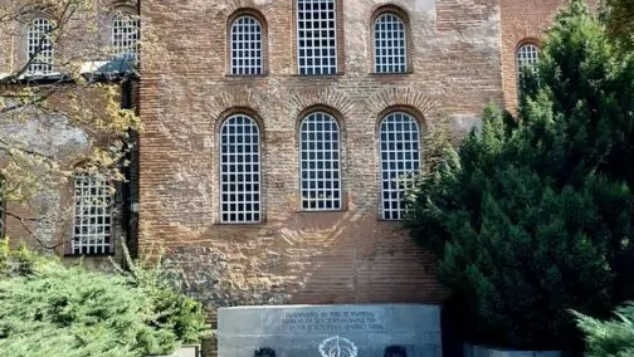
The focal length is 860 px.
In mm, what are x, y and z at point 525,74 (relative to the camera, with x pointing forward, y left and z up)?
(19776, -4713, 2373)

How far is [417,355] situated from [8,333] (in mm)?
9565

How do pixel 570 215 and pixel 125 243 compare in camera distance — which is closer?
pixel 570 215

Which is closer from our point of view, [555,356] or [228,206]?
[555,356]

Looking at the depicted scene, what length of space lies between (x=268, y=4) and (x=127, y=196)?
6.17 meters

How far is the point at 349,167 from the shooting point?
70.5ft

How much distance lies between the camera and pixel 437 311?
65.9ft

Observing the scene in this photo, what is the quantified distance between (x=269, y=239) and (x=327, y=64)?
4.75 m

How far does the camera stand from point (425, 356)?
1983 cm

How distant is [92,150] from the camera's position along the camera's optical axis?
70.9 ft

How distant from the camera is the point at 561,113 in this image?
18.1 meters

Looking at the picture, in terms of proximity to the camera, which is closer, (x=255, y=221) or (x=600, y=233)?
(x=600, y=233)

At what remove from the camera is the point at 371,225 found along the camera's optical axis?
2131 cm

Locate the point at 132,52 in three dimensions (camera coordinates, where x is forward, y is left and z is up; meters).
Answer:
(22.43, 4.90, 3.35)

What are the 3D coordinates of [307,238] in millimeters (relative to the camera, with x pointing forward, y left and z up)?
(21178, 245, -1444)

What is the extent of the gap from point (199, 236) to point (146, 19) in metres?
5.75

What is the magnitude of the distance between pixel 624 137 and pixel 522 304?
445 cm

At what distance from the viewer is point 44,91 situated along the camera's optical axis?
18.4m

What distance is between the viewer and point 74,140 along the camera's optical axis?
72.7 feet

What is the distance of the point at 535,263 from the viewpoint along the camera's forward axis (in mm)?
16538

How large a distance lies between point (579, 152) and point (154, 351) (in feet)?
31.1
